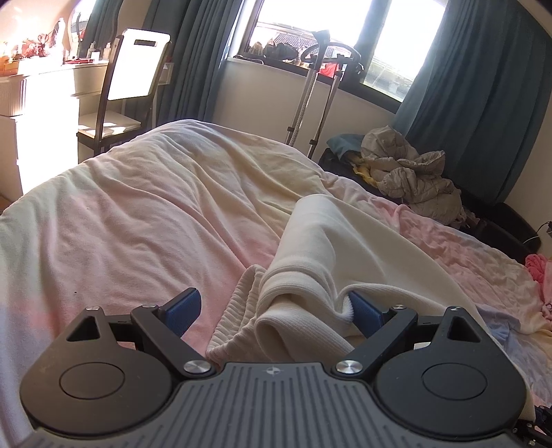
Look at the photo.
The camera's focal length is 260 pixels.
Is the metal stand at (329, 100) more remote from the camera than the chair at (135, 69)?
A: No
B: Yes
B
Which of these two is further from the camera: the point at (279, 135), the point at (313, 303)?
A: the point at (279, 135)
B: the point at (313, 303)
A
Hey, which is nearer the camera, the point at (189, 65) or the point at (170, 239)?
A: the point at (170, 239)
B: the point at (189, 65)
A
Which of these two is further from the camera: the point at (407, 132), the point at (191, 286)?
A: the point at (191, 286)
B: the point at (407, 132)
B
